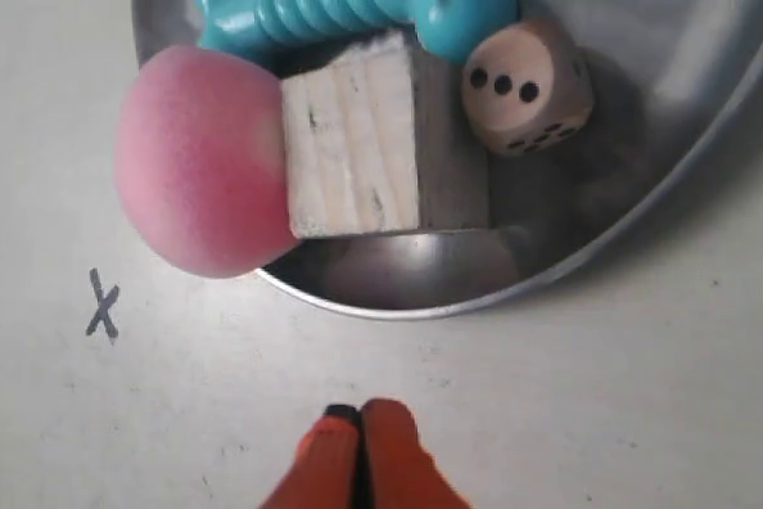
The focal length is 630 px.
Query: tcp to the die at (x=527, y=93) along the approach axis, how far
Answer in a sentence.
Result: In the gripper's forward direction, the gap from the tips to the die at (x=527, y=93) measures 8.2 centimetres.
Query: Say the move that gets the fingers lined up with the die at (x=527, y=93). Answer in a sentence.
Result: Lining up the fingers on the die at (x=527, y=93) means moving them 4.7 centimetres right and 5.9 centimetres up.
